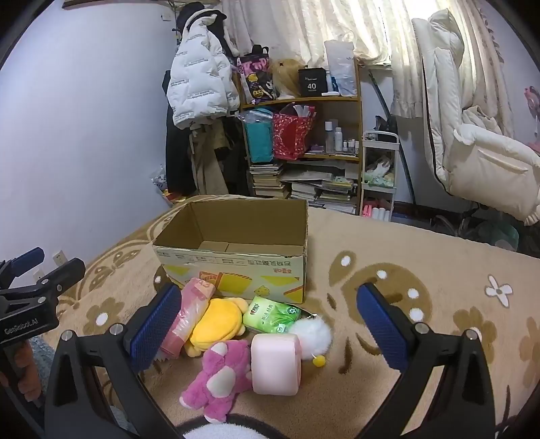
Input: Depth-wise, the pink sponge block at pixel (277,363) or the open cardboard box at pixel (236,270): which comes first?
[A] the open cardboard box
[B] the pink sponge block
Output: B
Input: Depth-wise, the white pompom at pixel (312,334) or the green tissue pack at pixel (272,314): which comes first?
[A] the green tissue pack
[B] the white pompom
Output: B
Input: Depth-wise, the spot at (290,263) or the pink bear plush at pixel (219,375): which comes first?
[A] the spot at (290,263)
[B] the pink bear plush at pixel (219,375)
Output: B
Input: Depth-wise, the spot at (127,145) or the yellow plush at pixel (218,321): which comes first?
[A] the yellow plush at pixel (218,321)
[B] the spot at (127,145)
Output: A
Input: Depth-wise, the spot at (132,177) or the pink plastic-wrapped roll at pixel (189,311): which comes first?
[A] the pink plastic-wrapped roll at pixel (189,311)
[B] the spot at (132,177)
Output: A
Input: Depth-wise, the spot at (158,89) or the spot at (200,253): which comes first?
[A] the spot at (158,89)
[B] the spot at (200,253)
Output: B
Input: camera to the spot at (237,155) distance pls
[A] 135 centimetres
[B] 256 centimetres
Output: A
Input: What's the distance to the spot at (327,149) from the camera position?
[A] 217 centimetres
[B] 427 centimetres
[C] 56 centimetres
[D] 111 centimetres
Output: D
